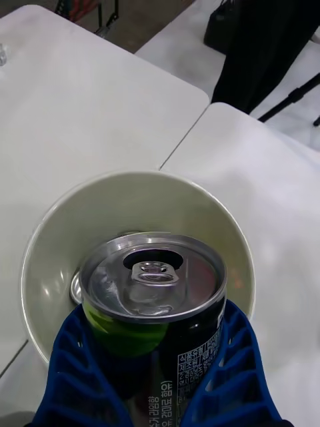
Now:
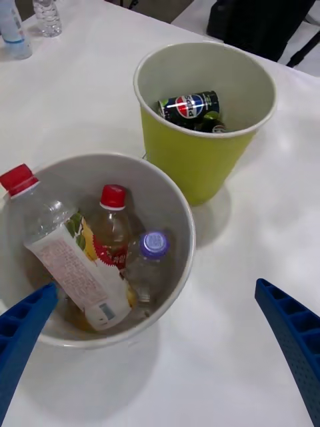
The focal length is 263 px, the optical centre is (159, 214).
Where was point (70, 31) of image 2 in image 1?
[18, 62]
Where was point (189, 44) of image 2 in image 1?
[132, 174]
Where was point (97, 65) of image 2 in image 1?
[45, 116]
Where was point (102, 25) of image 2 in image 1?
[60, 57]
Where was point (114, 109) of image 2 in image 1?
[56, 187]
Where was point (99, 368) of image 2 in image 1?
out of view
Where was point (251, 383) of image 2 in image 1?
out of view
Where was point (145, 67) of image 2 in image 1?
[53, 219]
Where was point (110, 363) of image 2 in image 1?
out of view
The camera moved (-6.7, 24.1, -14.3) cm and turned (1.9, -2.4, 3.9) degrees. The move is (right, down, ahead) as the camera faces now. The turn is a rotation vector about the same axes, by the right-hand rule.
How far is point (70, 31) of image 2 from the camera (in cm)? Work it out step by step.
In image 1: (18, 62)
Lens distortion: small
Without the rotation = (18, 62) rotated by (-1.9, 2.4, -3.9) degrees = (25, 86)
Shift in y = 86 - 31 = 55 px
Pixels from centre = 86 - 214 = -128 px
Depth = (focal length * move down - pixels from centre * move ahead) / shift = (263 * 24.1 - (-128) * (-14.3)) / 55 = (6338.3 - 1830.4) / 55 = 4507.9 / 55 = 82.0 cm
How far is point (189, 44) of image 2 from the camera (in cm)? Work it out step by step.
In image 1: (132, 174)
Lens distortion: small
Without the rotation = (132, 174) rotated by (-1.9, 2.4, -3.9) degrees = (141, 185)
Shift in y = 185 - 44 = 141 px
Pixels from centre = 185 - 214 = -29 px
Depth = (focal length * move down - pixels from centre * move ahead) / shift = (263 * 24.1 - (-29) * (-14.3)) / 141 = (6338.3 - 414.7) / 141 = 5923.6 / 141 = 42.0 cm
